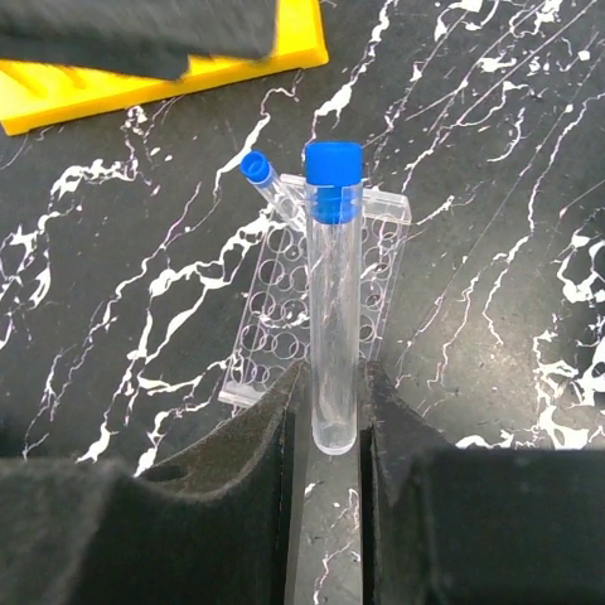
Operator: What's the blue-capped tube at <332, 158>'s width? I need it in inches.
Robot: My estimate is 0.5 inches.
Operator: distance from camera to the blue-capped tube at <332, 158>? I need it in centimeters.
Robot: 11.7 centimeters from the camera.
